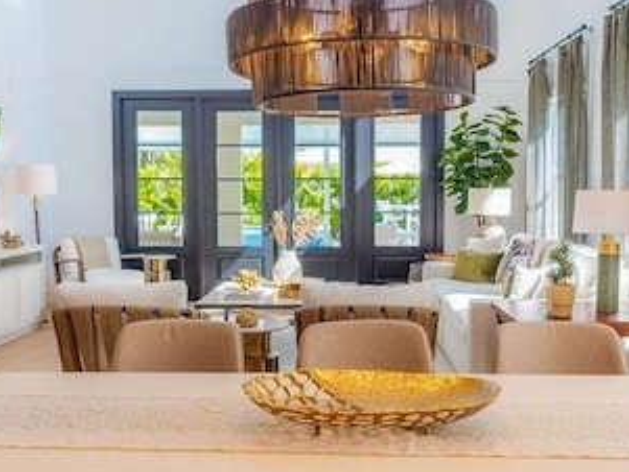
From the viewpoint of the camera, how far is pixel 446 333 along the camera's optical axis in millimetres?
5674

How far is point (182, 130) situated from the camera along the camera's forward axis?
839 centimetres

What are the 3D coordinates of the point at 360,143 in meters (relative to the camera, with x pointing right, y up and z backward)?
(0.50, 1.02, -8.28)

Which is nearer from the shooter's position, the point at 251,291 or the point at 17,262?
the point at 251,291

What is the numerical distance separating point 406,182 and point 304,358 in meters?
5.98

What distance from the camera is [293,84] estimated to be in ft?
6.06

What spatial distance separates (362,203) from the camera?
329 inches

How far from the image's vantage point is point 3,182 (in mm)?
7255

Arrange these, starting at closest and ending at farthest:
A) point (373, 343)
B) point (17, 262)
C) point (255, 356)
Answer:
point (373, 343), point (255, 356), point (17, 262)

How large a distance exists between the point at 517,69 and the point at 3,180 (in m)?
5.37

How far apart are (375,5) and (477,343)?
131 inches

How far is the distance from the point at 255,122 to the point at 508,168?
2.77 meters

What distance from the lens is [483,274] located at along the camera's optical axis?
21.7 ft

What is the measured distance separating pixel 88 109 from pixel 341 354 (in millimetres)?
6547

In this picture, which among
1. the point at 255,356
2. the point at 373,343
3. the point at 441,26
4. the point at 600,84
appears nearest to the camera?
the point at 441,26

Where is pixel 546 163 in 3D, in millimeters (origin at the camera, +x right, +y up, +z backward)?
(2186, 678, -7112)

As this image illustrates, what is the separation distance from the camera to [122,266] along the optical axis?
8387mm

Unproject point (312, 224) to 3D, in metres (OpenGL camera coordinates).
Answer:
(-0.02, 0.09, -6.30)

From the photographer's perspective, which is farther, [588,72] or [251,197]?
[251,197]

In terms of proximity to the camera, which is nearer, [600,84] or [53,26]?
[600,84]

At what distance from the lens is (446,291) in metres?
6.22

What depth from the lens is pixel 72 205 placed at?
331 inches

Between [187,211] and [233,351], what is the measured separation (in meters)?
5.94
